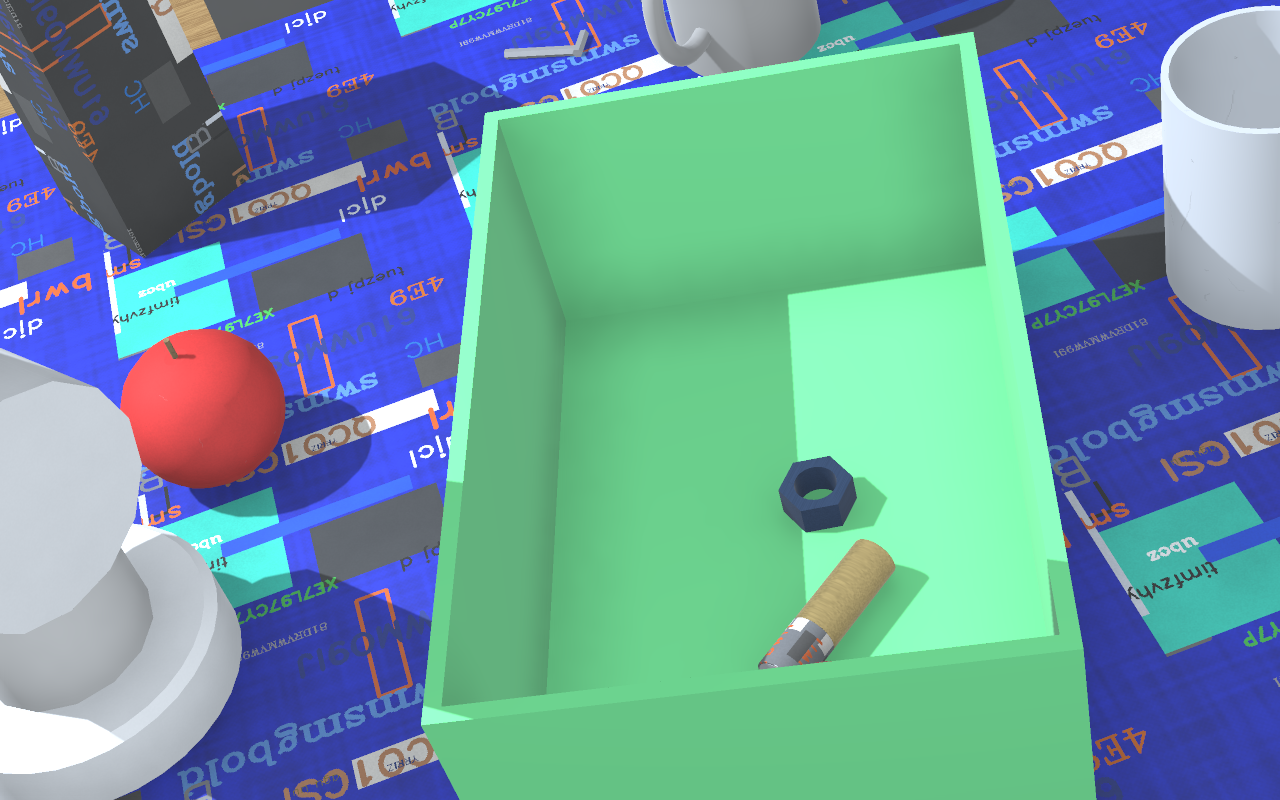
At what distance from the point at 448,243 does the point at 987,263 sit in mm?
269

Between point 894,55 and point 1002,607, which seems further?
point 894,55

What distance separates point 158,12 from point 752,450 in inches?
14.41

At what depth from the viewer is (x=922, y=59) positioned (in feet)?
2.54

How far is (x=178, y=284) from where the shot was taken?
0.96 m

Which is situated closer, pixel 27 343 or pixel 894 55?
pixel 894 55

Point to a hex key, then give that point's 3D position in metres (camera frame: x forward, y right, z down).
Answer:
(550, 50), at (1.025, -0.047, -0.183)

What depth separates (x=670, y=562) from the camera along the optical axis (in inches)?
30.45

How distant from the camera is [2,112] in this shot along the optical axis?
2.72 metres

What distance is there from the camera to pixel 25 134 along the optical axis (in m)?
1.08

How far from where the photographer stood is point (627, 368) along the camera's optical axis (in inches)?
33.58

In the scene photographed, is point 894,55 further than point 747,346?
No

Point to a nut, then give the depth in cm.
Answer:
[813,480], 77.9 cm

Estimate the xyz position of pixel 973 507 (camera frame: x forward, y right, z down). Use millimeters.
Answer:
(760, 130, 42)

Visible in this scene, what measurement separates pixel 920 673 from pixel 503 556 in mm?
187

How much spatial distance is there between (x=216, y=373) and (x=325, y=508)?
0.07 m

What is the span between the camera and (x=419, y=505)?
828mm

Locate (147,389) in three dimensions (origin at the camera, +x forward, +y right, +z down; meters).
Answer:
(0.822, -0.207, -0.004)

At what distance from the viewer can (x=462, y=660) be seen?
0.63 meters
